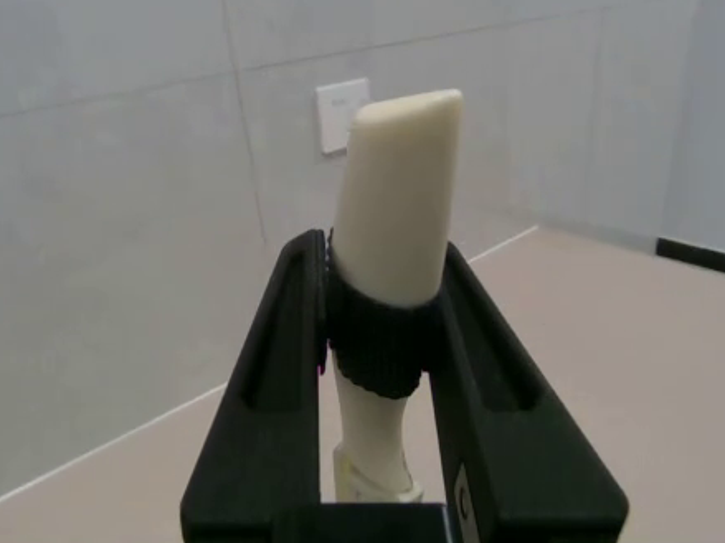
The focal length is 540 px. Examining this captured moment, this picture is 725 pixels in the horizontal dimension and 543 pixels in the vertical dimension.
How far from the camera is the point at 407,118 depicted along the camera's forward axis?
0.081 metres

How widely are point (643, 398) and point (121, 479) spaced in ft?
1.840

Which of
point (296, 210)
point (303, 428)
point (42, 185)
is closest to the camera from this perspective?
point (303, 428)

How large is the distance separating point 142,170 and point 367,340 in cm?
44.9

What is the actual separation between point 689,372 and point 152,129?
2.109 ft

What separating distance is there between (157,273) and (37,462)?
0.224 metres

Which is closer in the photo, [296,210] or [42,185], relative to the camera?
[42,185]

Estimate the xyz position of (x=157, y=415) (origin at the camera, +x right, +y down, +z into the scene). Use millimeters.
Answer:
(-233, 163, 591)

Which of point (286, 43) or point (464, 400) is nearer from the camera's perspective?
point (464, 400)

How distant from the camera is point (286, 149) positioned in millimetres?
583

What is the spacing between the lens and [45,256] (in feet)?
1.476

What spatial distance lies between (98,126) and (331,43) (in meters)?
0.259

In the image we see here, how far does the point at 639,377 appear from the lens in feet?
2.088

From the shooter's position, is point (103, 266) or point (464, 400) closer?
point (464, 400)

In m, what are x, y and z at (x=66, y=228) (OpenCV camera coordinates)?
(-0.259, -0.038, 0.454)

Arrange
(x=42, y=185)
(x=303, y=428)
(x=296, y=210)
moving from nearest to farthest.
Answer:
1. (x=303, y=428)
2. (x=42, y=185)
3. (x=296, y=210)

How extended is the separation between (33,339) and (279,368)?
19.08 inches

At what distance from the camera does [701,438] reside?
1.836ft

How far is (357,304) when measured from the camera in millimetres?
93

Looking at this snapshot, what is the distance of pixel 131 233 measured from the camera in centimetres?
49.6

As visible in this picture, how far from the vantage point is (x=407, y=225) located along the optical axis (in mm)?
87

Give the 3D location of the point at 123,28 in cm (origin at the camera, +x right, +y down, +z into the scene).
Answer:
(-19.6, -19.9, 43.0)

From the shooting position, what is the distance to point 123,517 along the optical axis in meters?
0.484
